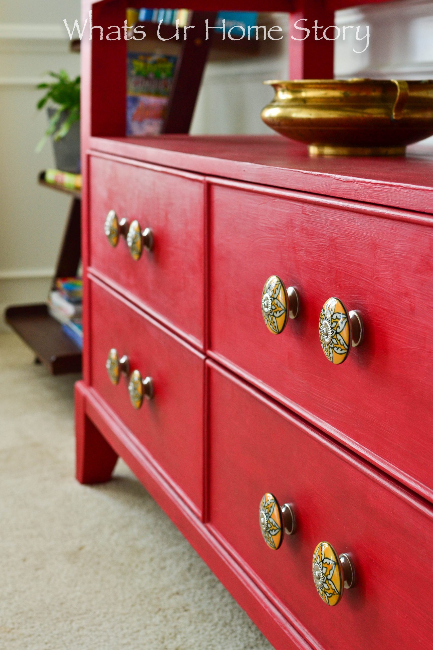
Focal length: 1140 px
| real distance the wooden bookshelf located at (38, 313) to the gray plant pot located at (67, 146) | 0.37 meters. |
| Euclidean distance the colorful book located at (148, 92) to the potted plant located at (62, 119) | 0.24 meters. |
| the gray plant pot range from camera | 2.21 meters. |
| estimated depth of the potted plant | 2.19 meters. |
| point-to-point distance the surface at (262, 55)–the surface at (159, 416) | 0.77 meters. |
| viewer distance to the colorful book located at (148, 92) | 2.02 meters. |
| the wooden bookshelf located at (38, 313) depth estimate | 2.37 meters. |
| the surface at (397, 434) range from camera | 1.14 meters. |
